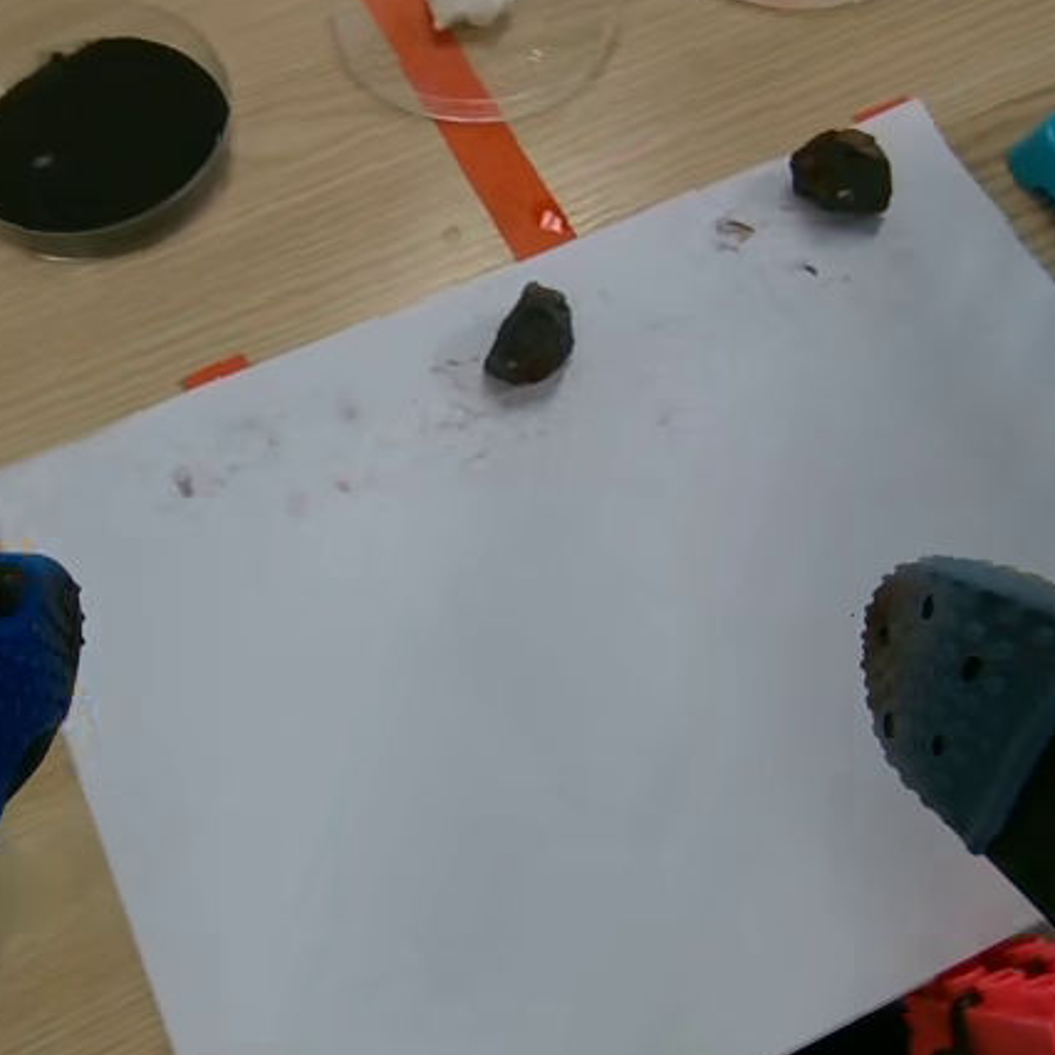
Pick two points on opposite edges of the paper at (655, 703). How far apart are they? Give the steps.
Actual span: about 21.1 cm
Opposite edges: (485, 279), (794, 1049)
Span in pixels = sqrt((794 - 485)^2 + (1049 - 279)^2) = 830 px
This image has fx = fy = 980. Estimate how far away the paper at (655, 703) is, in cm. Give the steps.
Depth = focal length * actual span / span in pixels = 980 * 21.1 / 830 = 24.9 cm
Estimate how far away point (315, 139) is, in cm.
29.8
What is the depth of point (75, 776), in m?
0.238
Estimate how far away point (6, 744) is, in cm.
9.7
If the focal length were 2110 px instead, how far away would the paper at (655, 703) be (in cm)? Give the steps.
Depth = focal length * actual span / span in pixels = 2110 * 21.1 / 830 = 53.6 cm
